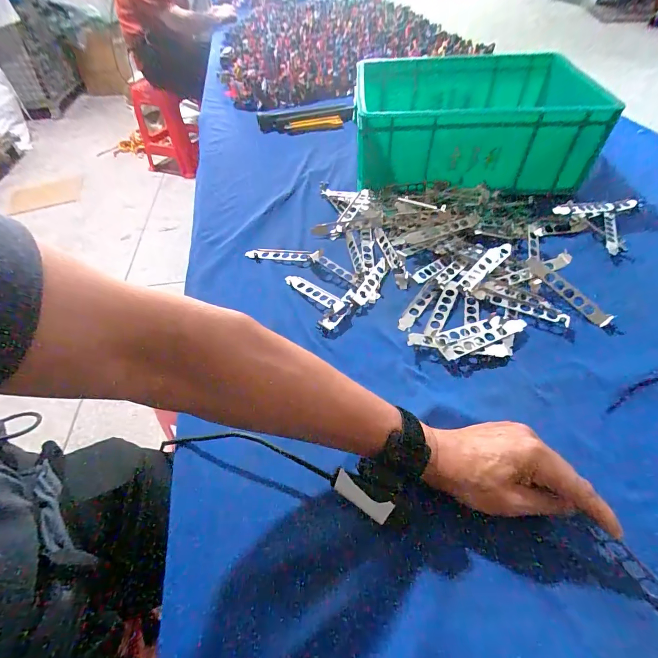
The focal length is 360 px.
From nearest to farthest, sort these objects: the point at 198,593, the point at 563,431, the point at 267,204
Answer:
the point at 198,593 < the point at 563,431 < the point at 267,204

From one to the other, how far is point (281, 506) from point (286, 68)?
1.268 meters

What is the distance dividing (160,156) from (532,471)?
9.050 feet

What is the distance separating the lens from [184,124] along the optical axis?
2294 millimetres

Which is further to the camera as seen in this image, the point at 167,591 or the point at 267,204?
the point at 267,204

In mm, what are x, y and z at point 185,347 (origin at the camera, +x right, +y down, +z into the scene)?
(-89, 11, 220)

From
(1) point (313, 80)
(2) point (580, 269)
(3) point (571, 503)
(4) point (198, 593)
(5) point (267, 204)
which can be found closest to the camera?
(3) point (571, 503)

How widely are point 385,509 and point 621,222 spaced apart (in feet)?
1.976

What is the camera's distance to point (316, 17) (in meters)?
1.290

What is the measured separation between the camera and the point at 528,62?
2.394 ft

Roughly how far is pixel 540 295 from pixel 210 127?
0.930 meters

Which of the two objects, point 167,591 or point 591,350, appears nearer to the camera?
point 167,591

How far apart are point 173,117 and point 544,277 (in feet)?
8.387

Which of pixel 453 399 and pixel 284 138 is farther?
pixel 284 138

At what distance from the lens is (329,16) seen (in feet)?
4.850

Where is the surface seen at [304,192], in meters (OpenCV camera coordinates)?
(-0.047, -0.261, 0.683)

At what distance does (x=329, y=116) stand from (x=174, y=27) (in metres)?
1.357

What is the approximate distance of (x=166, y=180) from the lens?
2.333 meters

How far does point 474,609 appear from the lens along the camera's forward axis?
285 millimetres

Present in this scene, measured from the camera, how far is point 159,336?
211 millimetres

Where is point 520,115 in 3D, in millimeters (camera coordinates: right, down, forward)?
(298, -332, 566)

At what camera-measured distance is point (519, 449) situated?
11.28 inches

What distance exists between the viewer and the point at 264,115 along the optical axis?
0.901 m
